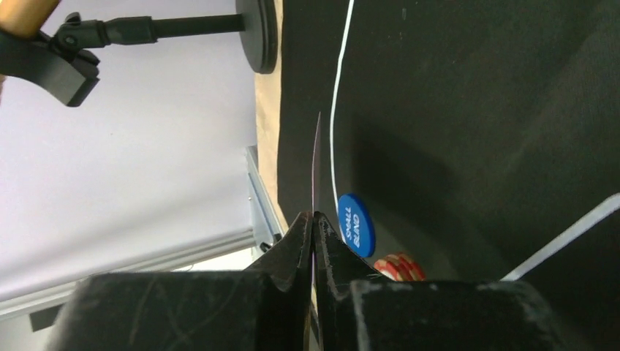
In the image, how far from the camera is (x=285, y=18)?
0.277m

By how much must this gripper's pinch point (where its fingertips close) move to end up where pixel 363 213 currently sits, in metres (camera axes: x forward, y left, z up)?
(0.070, -0.034, 0.003)

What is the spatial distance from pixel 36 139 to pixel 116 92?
13.7 centimetres

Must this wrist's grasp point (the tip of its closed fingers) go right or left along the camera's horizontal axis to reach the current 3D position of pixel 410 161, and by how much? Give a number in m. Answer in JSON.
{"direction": "right", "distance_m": 0.050}

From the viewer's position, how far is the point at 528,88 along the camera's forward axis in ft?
0.322

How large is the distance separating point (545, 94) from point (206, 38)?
1.484 ft

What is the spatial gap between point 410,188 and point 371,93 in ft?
0.191

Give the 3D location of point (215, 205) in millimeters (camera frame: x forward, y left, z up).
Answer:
(717, 227, -57)

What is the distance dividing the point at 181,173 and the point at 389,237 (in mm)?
518

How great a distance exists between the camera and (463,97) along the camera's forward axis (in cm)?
12.3

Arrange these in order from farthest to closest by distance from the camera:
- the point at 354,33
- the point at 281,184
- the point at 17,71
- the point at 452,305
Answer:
the point at 281,184
the point at 17,71
the point at 354,33
the point at 452,305

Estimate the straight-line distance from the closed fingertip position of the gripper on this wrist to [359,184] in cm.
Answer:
8.2

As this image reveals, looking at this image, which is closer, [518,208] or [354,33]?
[518,208]

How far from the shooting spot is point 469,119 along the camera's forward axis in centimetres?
12.2

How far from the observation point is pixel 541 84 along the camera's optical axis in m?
0.094

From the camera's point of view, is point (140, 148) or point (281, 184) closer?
point (281, 184)

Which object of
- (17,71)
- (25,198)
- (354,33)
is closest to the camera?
(354,33)

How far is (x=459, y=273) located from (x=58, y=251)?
756 millimetres

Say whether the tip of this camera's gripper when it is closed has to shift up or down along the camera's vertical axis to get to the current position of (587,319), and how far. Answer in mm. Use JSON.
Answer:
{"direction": "down", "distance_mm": 18}

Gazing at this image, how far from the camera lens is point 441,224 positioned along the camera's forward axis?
15.1 cm

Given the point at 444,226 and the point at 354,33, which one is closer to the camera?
the point at 444,226

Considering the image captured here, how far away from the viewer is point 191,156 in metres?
0.593

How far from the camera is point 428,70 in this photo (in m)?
0.136

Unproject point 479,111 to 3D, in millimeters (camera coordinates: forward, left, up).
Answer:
(117, -61, 25)

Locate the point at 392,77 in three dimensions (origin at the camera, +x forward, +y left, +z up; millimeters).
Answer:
(160, -39, 52)

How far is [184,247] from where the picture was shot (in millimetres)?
778

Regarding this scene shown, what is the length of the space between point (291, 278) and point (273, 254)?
0.019 meters
